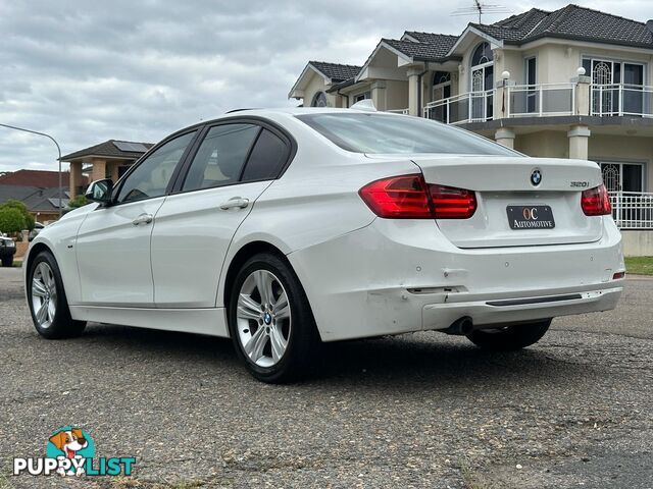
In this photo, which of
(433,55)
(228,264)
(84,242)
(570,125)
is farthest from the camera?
(433,55)

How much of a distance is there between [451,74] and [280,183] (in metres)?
28.0

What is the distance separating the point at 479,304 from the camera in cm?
410

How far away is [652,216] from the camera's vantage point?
24.8 meters

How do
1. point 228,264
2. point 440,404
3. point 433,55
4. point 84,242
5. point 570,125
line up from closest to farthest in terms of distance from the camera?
point 440,404
point 228,264
point 84,242
point 570,125
point 433,55

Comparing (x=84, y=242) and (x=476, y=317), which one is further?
(x=84, y=242)

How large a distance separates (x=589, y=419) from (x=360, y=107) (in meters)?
2.73

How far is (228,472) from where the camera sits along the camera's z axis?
125 inches

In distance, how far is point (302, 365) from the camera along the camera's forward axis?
4.48 metres

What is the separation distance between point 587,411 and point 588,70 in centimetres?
2533

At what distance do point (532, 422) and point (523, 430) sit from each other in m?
0.14

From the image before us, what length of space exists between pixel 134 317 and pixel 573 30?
24.6 meters

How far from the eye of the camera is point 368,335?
13.7ft

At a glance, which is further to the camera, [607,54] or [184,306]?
[607,54]

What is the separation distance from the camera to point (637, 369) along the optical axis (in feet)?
16.6

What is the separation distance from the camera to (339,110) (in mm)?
5422

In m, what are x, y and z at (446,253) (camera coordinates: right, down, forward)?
(0.57, 0.04, 4.07)

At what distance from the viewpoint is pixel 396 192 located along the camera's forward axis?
4.12 m

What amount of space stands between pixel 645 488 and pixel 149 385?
9.06 ft

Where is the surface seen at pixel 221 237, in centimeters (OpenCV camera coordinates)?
(-60, -4, 491)

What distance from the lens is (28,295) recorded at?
713 centimetres

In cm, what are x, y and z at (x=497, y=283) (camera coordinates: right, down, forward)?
(83, 19, 418)

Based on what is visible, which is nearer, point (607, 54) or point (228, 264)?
point (228, 264)
